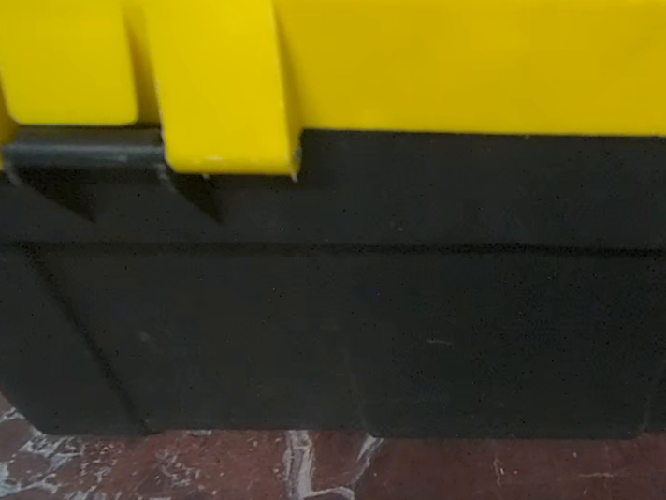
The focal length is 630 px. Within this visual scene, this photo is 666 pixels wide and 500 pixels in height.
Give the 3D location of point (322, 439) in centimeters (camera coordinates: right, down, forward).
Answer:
(-0.2, 6.4, 23.5)

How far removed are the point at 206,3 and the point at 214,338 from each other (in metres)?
0.102

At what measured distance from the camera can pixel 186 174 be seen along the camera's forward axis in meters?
0.132

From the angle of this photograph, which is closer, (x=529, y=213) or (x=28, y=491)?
(x=529, y=213)

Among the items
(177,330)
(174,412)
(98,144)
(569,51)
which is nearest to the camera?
(569,51)

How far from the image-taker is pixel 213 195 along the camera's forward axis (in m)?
0.139

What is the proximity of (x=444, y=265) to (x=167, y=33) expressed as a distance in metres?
0.074

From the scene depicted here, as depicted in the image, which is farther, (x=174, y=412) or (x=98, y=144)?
(x=174, y=412)

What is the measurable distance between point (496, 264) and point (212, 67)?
2.93 inches

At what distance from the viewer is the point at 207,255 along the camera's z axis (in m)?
0.169

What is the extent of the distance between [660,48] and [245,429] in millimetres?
187

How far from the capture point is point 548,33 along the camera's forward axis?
0.104 meters

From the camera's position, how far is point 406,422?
21.9 cm

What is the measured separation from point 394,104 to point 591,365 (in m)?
0.105

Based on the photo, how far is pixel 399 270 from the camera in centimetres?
16.1

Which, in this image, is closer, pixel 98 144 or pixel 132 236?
pixel 98 144

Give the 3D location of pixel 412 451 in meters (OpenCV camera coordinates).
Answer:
(0.029, 0.067, 0.223)

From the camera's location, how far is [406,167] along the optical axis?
12.4 centimetres

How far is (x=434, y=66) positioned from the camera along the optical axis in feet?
0.367

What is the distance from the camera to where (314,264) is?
165 mm

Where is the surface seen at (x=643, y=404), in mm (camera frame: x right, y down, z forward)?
(101, 47, 187)

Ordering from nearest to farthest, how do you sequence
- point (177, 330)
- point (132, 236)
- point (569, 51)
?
point (569, 51)
point (132, 236)
point (177, 330)

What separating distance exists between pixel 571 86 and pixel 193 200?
0.247ft
